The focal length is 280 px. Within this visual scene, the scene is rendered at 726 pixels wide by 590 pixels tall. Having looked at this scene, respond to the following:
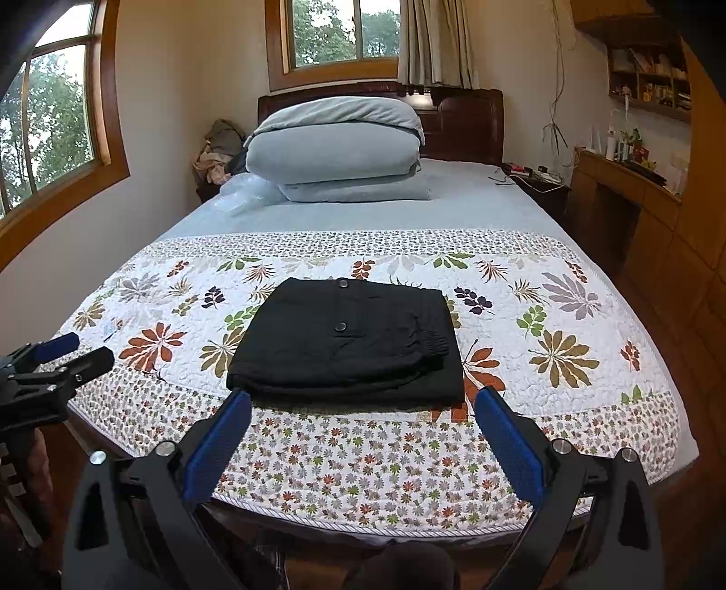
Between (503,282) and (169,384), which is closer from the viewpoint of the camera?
(169,384)

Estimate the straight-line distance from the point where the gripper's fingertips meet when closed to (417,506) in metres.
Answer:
0.25

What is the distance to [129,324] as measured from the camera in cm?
51.9

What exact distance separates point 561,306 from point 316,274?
1.893 ft

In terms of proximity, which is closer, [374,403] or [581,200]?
[374,403]

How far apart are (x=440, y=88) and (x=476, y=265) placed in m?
1.63

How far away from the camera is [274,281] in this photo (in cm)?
66.9

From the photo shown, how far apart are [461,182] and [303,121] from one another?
79.9 centimetres

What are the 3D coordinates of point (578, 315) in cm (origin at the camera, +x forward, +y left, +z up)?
(45.7, -44.8, -1.4)

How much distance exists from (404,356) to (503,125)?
77.19 inches

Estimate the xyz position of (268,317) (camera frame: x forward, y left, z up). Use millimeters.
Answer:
(442, 156, -14)

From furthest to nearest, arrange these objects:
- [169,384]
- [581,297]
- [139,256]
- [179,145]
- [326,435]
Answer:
[179,145]
[139,256]
[581,297]
[169,384]
[326,435]

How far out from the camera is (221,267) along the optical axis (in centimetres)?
72.8

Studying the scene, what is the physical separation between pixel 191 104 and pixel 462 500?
8.496ft

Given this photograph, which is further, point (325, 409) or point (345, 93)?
point (345, 93)

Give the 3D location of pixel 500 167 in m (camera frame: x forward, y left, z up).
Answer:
(1.583, -0.939, 0.971)

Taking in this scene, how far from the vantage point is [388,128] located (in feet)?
3.04

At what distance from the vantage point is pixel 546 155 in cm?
158.6

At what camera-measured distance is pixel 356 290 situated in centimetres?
45.4

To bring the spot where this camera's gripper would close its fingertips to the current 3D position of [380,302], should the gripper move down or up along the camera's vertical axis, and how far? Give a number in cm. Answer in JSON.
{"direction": "up", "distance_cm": 4.5}

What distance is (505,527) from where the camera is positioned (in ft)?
0.73

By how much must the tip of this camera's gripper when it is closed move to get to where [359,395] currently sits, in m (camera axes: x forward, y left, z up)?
(0.221, 0.007, -0.075)

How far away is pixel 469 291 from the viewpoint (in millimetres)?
561

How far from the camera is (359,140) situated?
921 millimetres

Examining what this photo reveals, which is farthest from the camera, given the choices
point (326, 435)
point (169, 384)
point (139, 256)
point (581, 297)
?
point (139, 256)

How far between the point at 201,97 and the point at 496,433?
262.4cm

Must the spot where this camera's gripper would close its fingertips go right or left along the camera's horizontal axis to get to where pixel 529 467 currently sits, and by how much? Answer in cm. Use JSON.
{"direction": "right", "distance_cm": 5.0}
